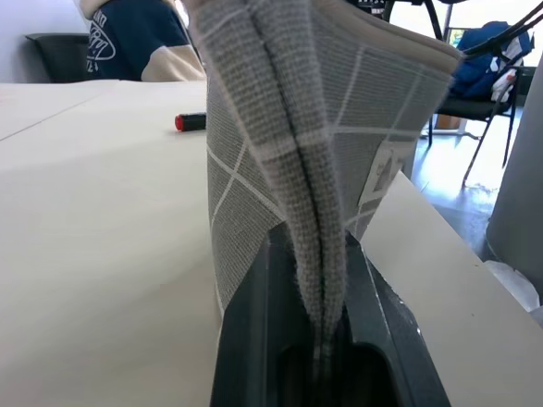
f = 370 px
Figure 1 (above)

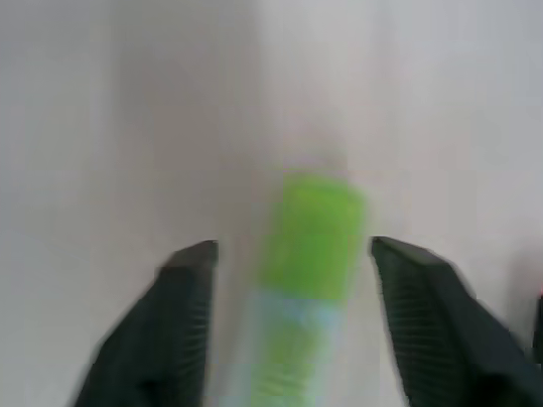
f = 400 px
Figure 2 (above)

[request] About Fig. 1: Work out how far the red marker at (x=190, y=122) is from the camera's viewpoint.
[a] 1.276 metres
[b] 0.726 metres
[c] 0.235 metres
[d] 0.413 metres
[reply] [d] 0.413 metres
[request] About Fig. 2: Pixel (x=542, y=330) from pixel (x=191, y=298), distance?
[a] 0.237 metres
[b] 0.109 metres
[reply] [b] 0.109 metres
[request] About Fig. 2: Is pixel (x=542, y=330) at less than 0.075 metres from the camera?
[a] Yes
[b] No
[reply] [b] No
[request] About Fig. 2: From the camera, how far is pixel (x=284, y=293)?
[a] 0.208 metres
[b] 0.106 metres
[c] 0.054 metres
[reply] [b] 0.106 metres
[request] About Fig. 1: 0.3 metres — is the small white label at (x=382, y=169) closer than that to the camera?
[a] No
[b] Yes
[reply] [b] Yes
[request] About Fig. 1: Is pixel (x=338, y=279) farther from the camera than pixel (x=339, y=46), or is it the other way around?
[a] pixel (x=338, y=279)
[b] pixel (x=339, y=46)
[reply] [b] pixel (x=339, y=46)
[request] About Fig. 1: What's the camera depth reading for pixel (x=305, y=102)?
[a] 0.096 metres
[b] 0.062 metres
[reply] [b] 0.062 metres
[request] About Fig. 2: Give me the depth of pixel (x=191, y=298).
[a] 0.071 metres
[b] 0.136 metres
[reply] [a] 0.071 metres
